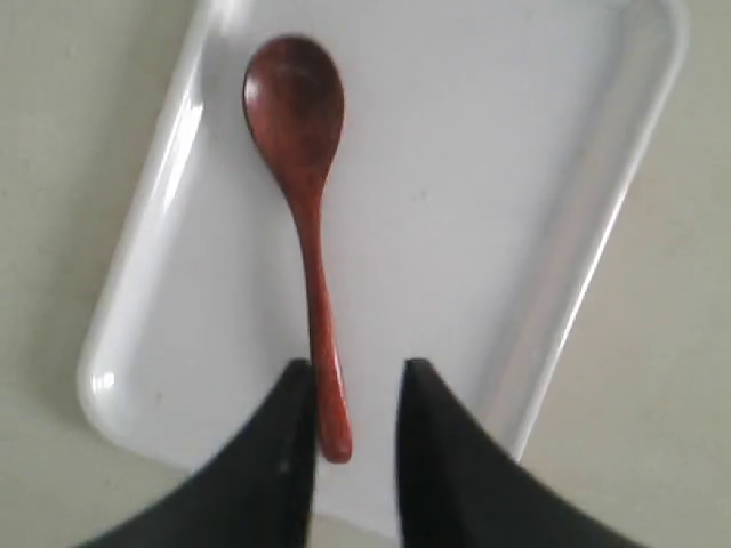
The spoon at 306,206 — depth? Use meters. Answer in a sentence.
From where the picture was taken, the spoon at 306,206 is about 0.240m away.
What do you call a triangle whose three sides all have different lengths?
A scalene triangle
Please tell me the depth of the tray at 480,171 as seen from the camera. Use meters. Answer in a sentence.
Along the camera's viewing axis, the tray at 480,171 is 0.252m out.
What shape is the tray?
Rectangular with rounded corners
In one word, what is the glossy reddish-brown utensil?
Spoon
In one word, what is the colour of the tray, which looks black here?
White
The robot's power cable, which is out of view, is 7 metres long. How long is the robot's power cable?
The robot's power cable is 7 metres long.
